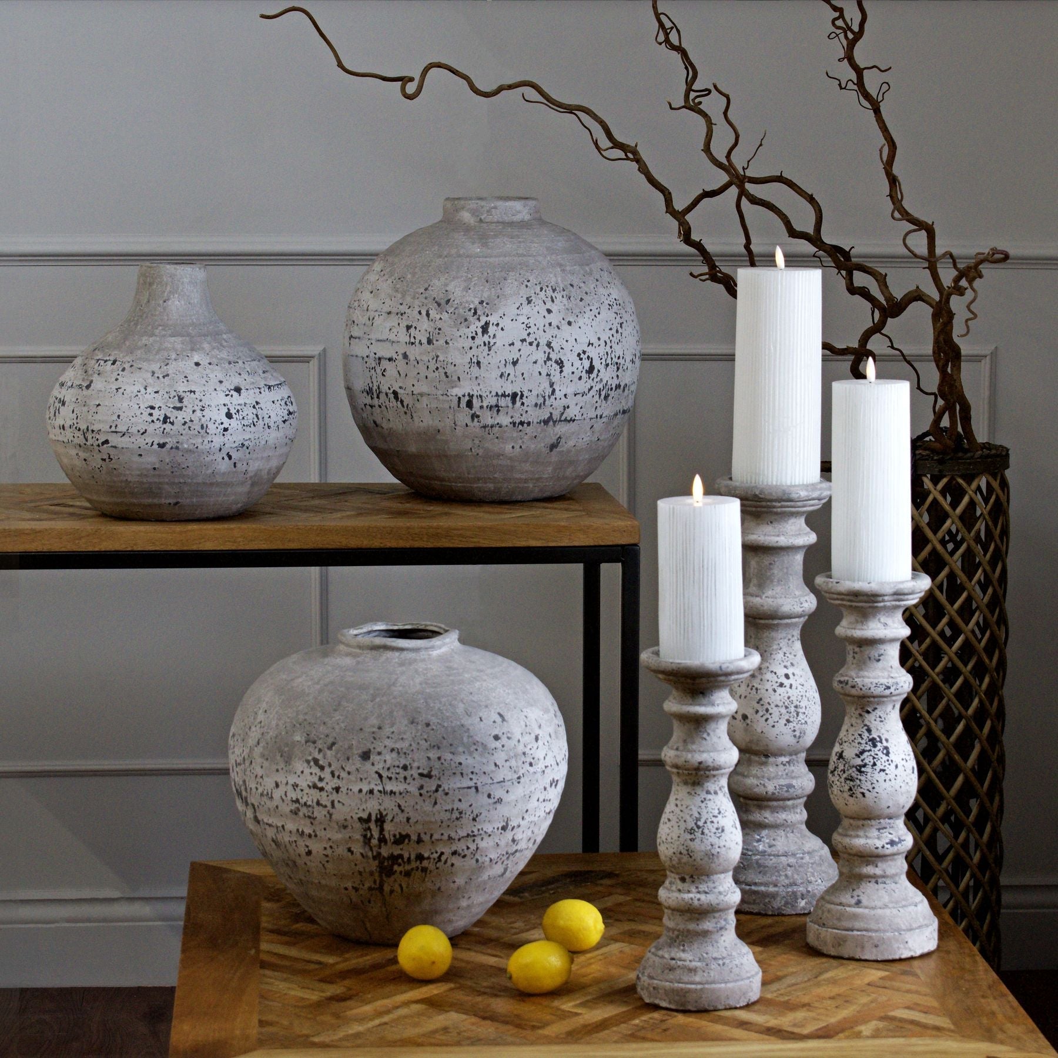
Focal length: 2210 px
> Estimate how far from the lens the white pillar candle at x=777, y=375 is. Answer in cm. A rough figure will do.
226 centimetres
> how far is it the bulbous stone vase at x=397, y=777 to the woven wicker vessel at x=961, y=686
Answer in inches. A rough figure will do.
34 inches
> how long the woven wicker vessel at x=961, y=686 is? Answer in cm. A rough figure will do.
64 centimetres
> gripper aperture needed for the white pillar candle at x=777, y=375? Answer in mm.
87 millimetres
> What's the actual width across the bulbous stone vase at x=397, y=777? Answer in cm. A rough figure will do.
34 centimetres
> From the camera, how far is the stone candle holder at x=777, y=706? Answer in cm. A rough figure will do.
231 centimetres
